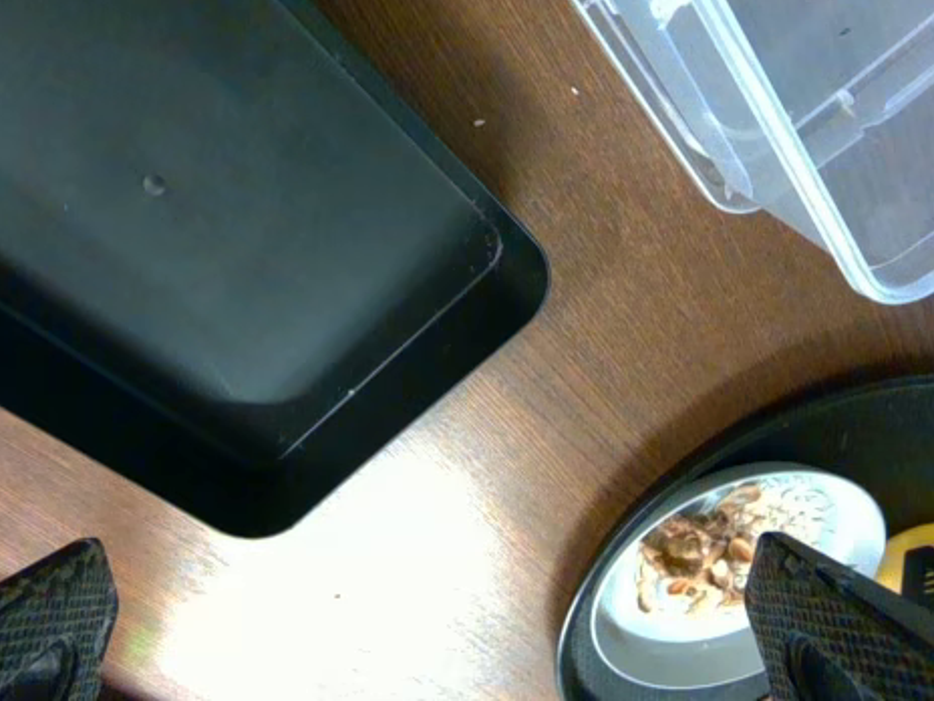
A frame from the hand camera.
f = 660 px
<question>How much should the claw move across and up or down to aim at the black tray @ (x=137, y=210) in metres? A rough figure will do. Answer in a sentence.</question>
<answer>Correction is 0.12 m left and 0.00 m up.</answer>
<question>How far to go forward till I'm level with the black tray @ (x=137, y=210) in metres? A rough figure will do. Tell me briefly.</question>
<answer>Approx. 0.19 m.</answer>
